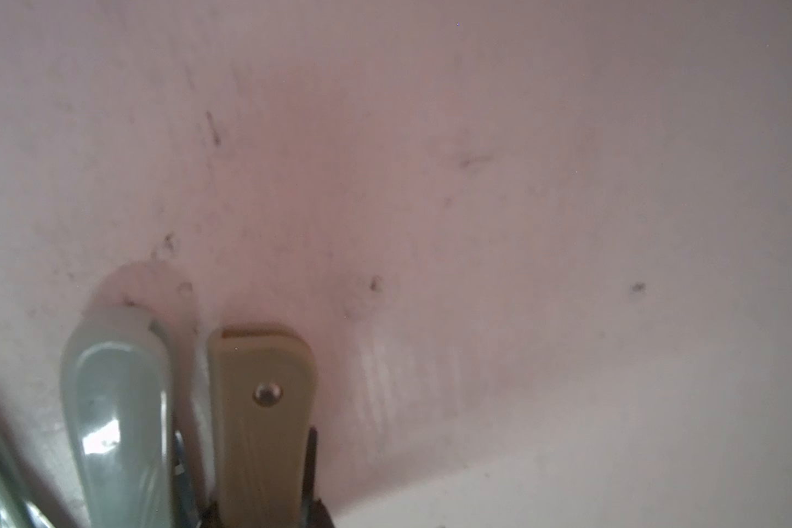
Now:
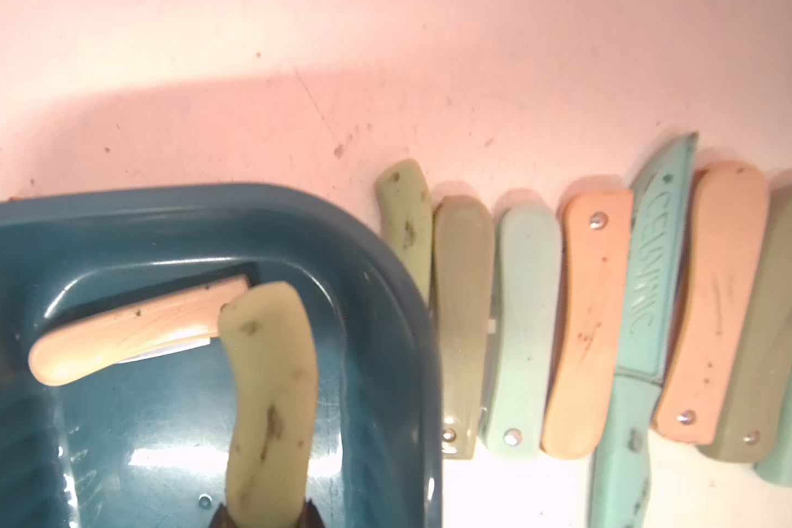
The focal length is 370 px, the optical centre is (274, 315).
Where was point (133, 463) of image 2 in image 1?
out of view
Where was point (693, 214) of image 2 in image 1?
out of view
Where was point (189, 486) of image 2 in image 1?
out of view
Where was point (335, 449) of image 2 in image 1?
out of view
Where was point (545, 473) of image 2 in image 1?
out of view
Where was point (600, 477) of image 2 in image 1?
out of view
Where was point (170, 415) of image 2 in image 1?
out of view
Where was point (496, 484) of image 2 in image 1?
out of view
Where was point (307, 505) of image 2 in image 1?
moved
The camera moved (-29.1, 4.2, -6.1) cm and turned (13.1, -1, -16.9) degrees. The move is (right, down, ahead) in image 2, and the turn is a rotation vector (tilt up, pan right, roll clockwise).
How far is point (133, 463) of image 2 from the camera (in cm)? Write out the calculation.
Same point in image 1: out of view, so can't triangulate
Depth by eye ≈ 17.3 cm
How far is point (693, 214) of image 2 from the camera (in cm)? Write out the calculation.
Same point in image 1: out of view, so can't triangulate
Depth by eye ≈ 13.9 cm
